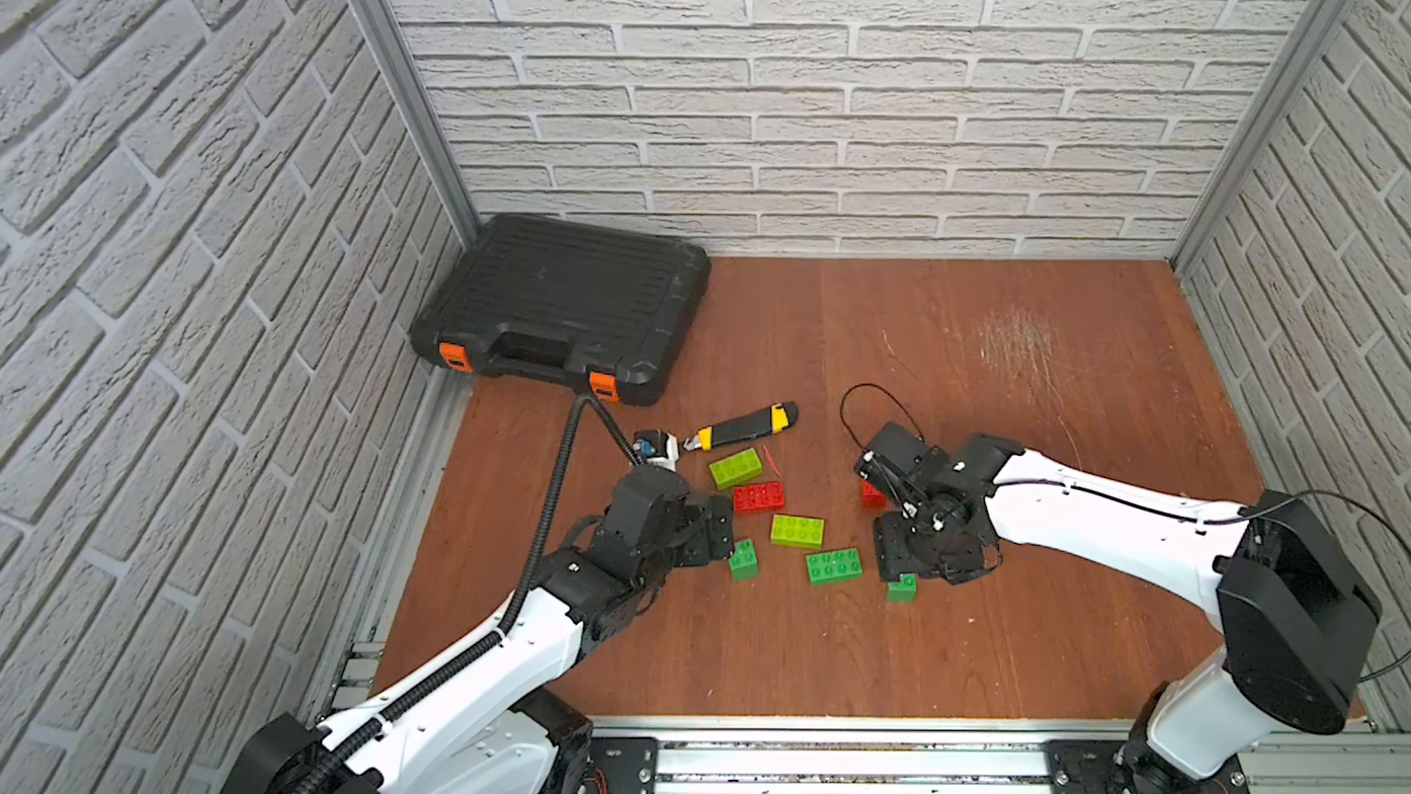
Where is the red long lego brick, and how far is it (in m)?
(746, 498), 0.940 m
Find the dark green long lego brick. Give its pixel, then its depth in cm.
(831, 568), 88.6 cm
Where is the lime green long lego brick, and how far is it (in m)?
(735, 469), 0.969 m
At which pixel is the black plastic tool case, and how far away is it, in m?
(611, 313), 1.057 m
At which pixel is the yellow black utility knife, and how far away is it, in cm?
(776, 417), 102.3 cm
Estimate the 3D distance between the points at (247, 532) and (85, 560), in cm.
17.5
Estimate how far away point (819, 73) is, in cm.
102.1
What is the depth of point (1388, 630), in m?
0.84
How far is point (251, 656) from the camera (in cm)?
75.0
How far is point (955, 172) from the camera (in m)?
1.15
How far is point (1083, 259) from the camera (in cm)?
125.5
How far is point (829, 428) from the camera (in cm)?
102.6
